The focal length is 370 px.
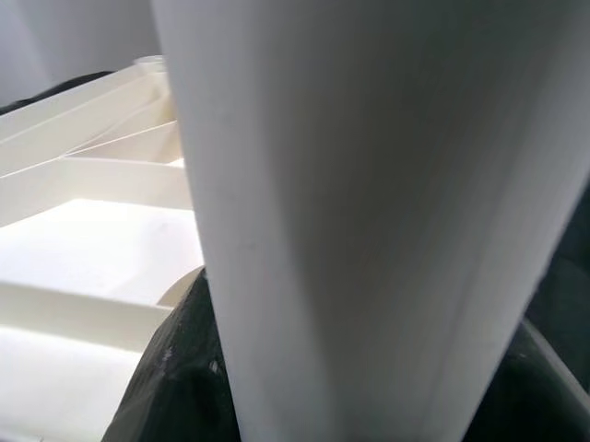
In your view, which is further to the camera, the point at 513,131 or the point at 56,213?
the point at 56,213

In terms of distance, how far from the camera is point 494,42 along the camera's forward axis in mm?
43

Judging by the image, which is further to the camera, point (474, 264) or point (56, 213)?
point (56, 213)

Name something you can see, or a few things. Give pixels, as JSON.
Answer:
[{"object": "leg", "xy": [369, 203]}]

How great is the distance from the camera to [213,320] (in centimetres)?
6.3

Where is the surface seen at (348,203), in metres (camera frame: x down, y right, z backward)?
(-0.002, 0.007, -0.051)

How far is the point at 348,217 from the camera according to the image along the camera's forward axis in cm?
5.2

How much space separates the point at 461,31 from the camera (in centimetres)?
4.3

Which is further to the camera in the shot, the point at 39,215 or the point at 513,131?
the point at 39,215

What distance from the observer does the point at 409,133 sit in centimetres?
4.7

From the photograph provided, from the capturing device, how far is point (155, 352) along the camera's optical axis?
6.0cm

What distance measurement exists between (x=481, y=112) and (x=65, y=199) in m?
0.276

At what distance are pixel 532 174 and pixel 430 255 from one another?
0.018m

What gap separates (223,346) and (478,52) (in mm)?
57

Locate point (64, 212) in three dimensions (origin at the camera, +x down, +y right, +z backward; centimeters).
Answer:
(-0.3, -15.1, -24.5)

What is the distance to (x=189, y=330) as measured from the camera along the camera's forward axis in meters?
0.062

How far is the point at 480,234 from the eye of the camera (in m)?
0.054
